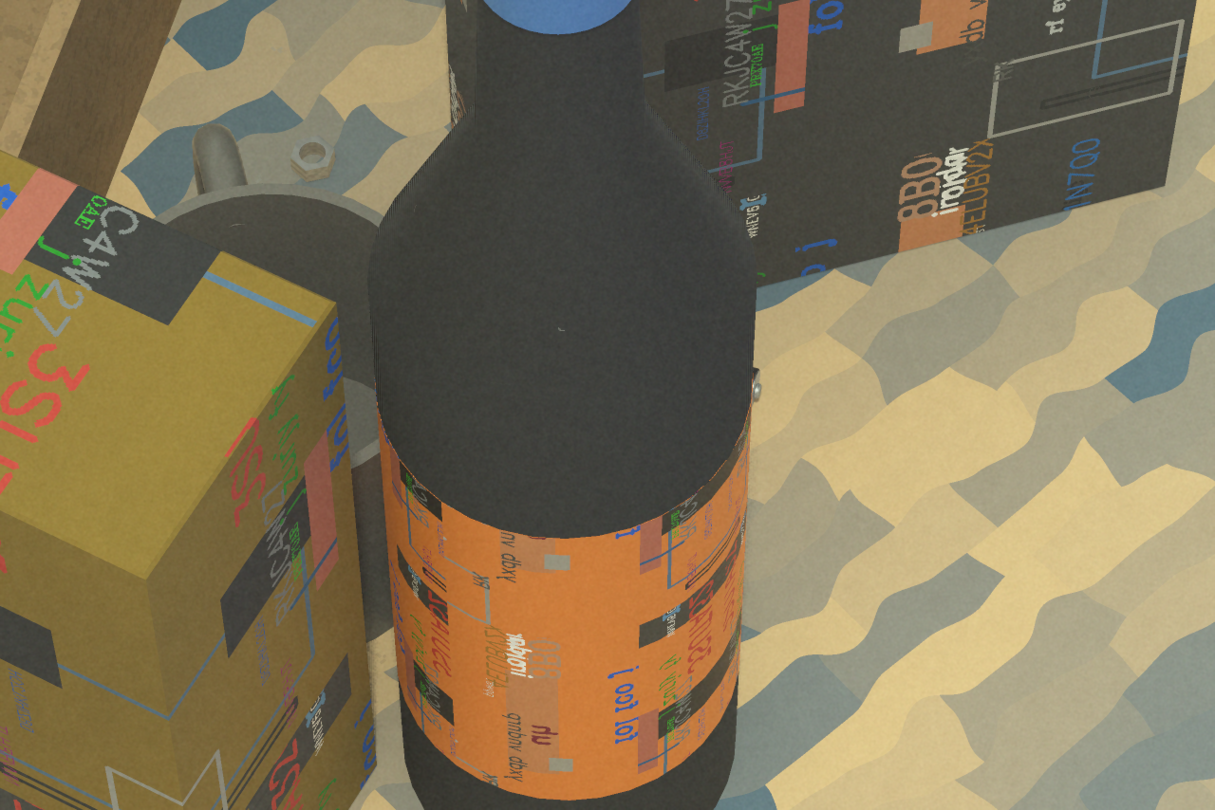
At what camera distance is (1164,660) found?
3.573 feet

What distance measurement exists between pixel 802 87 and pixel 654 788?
167 millimetres

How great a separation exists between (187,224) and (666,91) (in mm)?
112

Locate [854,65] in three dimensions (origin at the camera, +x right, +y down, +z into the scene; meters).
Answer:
(0.056, -0.077, 1.078)

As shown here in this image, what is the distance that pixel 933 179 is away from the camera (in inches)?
44.38

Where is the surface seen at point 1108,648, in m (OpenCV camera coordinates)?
(0.115, 0.056, 1.091)

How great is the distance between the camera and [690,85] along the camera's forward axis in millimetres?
1066

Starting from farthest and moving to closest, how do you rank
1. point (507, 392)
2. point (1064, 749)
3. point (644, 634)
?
point (1064, 749)
point (644, 634)
point (507, 392)

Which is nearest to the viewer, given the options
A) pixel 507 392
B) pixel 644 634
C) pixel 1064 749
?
pixel 507 392

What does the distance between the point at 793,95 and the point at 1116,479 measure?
123mm

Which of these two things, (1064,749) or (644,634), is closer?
(644,634)

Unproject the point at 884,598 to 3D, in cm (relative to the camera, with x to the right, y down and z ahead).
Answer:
(6.4, 4.5, 109.8)

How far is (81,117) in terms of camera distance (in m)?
1.12

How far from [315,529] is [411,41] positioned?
25.2 cm

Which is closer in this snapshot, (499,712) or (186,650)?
(186,650)

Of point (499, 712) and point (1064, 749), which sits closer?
point (499, 712)

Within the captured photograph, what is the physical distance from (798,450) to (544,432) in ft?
0.74

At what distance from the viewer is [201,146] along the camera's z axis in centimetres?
108.8

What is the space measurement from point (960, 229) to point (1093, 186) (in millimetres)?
34

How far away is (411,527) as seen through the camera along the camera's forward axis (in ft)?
3.15

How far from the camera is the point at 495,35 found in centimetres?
84.1

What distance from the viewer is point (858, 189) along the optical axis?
112.1 centimetres

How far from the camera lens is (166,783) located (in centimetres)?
95.2
